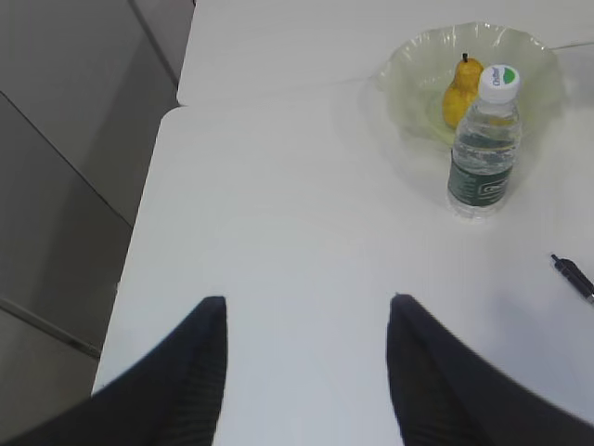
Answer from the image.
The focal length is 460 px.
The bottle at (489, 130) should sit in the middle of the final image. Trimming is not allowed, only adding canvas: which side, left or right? Right
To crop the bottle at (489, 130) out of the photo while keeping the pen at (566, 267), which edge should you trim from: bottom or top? Top
